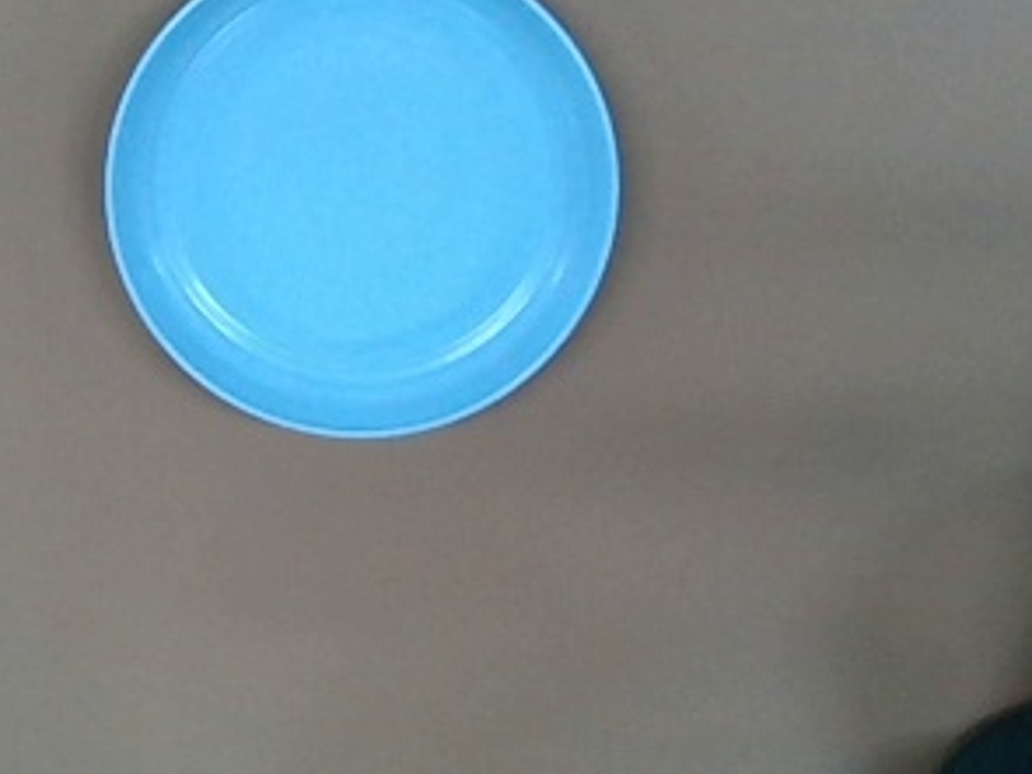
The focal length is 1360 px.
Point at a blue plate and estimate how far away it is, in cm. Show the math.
Location: (362, 152)
Endpoints: (106, 187), (617, 187)
Span in the image = 617 - 106 = 511 px
Real span ≈ 20.0 cm
Distance = focal length × real span / span in the image = 1360 × 20.0 / 511 = 53.2 cm
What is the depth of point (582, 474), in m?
0.591
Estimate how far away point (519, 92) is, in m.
0.525
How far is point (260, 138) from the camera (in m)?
0.534
